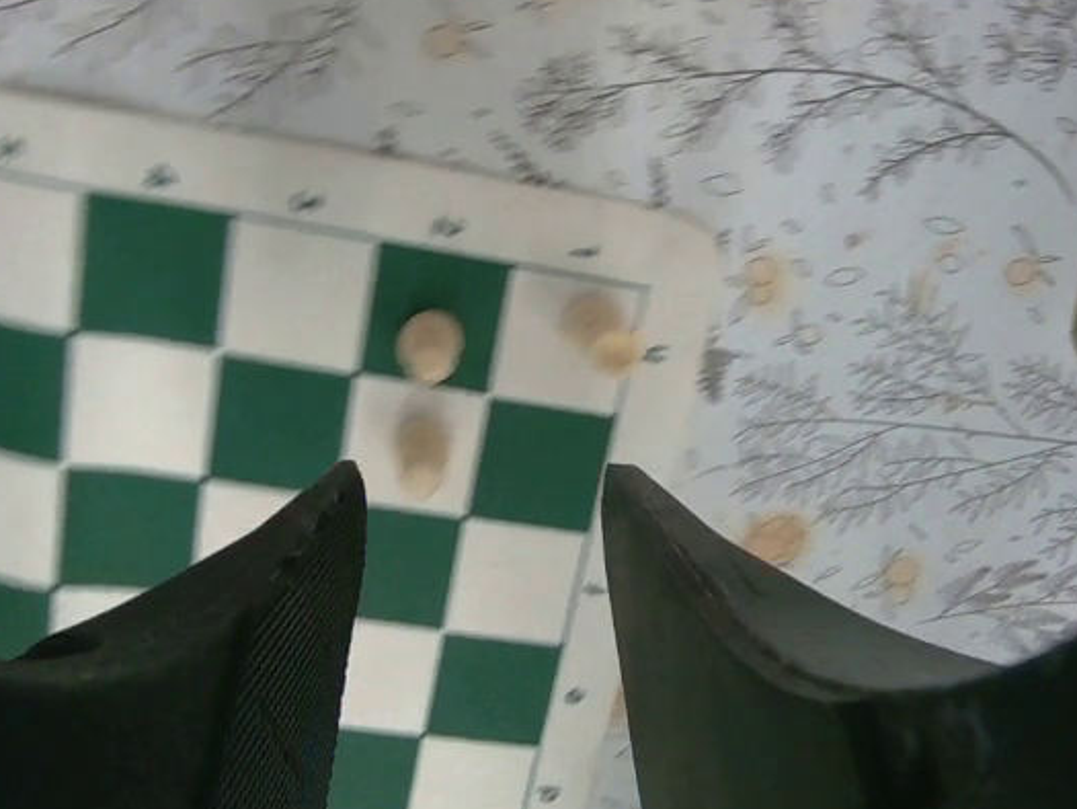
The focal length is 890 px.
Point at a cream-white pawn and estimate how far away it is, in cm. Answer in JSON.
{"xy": [429, 337], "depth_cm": 23.3}
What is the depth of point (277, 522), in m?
0.112
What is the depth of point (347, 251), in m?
0.233
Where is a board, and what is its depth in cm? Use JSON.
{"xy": [62, 300], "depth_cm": 22.9}
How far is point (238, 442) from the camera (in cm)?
24.3
